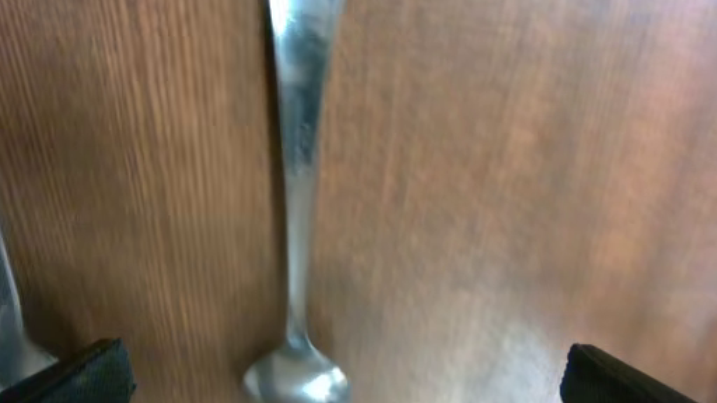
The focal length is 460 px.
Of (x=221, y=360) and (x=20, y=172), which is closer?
(x=20, y=172)

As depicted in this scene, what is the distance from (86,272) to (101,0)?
89mm

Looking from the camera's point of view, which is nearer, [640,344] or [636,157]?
[636,157]

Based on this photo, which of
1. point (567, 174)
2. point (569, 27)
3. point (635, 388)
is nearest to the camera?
point (635, 388)

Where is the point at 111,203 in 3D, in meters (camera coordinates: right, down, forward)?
(-0.079, 0.001, 0.141)

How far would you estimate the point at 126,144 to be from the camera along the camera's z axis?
0.133m

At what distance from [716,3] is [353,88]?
0.335 feet

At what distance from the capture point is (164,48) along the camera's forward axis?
12.2 centimetres

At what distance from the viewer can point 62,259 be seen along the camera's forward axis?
0.149m

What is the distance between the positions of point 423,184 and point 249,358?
9.6 centimetres

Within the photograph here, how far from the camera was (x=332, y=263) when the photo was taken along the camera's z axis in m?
0.157

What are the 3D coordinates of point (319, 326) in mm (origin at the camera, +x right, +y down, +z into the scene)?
(-14, 47, 169)

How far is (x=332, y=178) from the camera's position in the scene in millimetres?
142

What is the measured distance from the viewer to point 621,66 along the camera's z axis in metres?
0.133

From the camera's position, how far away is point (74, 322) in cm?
16.2

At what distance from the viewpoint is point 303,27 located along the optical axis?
0.122 m

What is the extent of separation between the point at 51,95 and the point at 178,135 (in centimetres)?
3.6

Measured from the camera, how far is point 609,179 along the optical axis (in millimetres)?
149

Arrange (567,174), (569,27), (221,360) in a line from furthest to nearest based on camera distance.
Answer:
(221,360), (567,174), (569,27)

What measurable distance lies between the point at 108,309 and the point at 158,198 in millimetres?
52

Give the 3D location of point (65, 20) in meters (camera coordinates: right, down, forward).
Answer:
(-0.078, -0.048, 0.117)

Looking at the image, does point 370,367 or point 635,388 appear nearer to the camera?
point 635,388

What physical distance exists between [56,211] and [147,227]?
2.9 cm
